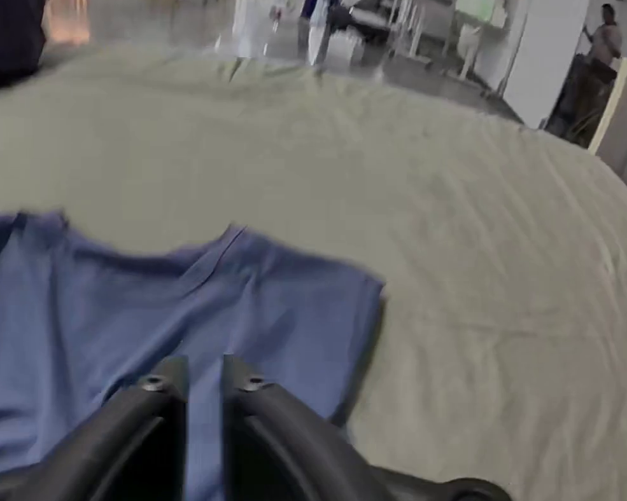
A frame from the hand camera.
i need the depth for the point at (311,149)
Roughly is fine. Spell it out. fifty-four centimetres
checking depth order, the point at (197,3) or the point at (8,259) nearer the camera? the point at (8,259)
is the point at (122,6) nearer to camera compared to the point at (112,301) no
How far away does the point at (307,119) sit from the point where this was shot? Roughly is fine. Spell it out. sixty-two centimetres
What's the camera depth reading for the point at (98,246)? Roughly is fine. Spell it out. twenty-nine centimetres
